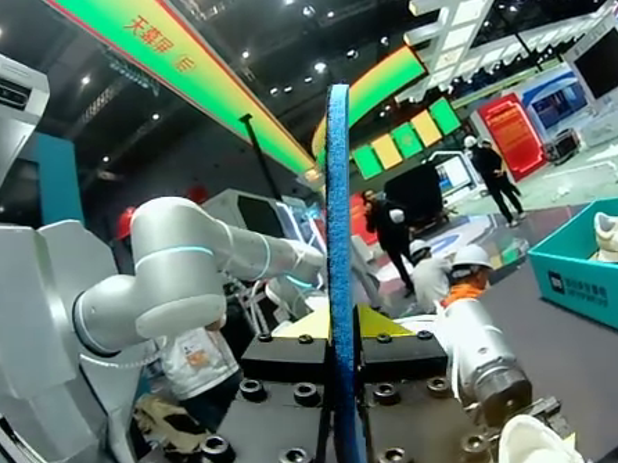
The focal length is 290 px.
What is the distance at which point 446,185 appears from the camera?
7.228 metres

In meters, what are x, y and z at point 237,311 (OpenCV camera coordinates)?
(-0.516, 0.573, 2.014)

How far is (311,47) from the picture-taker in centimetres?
609.3

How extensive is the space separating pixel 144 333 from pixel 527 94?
8953mm

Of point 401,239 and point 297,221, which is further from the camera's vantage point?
point 297,221

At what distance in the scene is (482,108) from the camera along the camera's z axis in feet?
20.846

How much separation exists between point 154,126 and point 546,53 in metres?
12.044

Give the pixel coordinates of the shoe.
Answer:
(539, 451)

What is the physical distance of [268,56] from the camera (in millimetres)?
5953

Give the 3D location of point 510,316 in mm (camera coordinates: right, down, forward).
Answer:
(507, 236, 605)

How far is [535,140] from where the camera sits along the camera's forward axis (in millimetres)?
5724

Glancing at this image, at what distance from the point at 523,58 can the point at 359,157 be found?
257.14 inches

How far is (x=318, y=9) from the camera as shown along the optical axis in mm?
5020

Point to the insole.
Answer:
[338,298]

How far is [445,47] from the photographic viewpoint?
6463 millimetres

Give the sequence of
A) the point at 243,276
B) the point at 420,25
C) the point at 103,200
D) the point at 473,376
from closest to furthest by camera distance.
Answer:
the point at 473,376, the point at 243,276, the point at 420,25, the point at 103,200

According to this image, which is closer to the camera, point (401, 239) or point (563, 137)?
point (401, 239)

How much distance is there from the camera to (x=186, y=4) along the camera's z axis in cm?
395.8

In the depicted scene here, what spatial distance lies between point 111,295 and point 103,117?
704.5 cm
